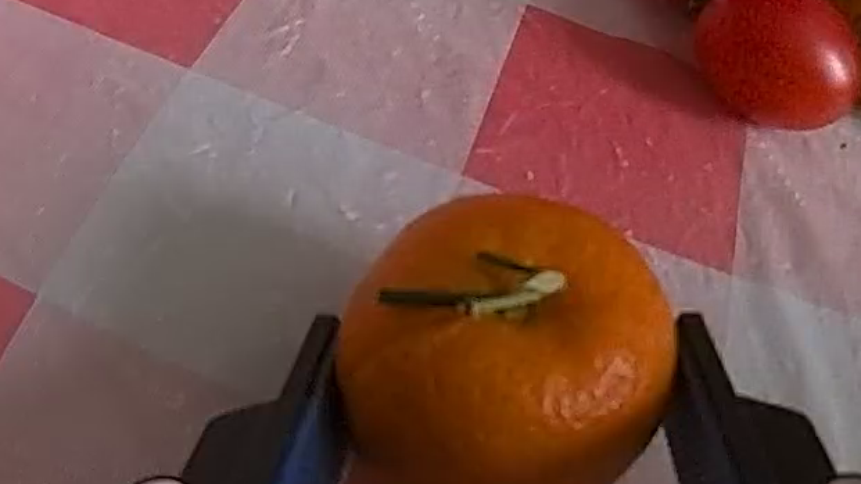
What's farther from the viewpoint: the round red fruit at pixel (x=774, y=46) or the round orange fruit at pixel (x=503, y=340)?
the round red fruit
